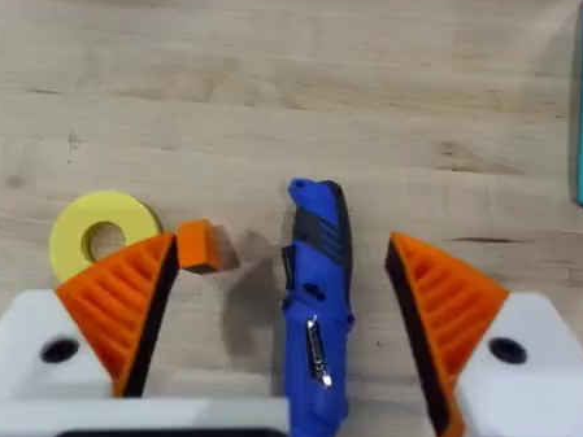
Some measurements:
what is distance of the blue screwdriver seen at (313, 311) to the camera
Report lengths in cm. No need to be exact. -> roughly 35 cm
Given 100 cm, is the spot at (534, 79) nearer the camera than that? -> yep
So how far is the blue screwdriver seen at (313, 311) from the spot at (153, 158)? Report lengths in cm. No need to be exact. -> roughly 19 cm
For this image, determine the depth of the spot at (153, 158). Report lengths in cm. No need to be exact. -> roughly 41 cm
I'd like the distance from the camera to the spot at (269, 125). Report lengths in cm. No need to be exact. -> roughly 42 cm
